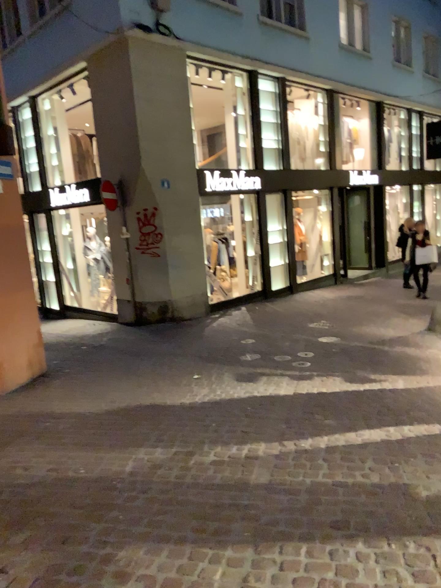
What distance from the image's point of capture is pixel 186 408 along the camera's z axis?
431cm

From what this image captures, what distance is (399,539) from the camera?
227 centimetres

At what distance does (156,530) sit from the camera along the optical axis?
8.20ft

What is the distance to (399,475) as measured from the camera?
2857 millimetres

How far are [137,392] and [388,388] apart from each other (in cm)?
239

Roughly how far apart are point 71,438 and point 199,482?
131cm

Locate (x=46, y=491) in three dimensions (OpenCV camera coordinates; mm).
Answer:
(-1063, 1249, 2975)

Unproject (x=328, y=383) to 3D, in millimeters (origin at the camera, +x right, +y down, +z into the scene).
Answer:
(1061, 935, 4730)

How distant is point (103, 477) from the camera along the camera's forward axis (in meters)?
3.11

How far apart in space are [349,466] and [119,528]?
1421mm

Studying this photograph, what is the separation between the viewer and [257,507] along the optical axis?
2650mm

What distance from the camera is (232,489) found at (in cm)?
286

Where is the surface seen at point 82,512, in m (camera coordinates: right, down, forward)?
(-0.76, 1.26, 2.71)

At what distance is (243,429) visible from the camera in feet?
12.4

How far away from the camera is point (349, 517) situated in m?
2.49
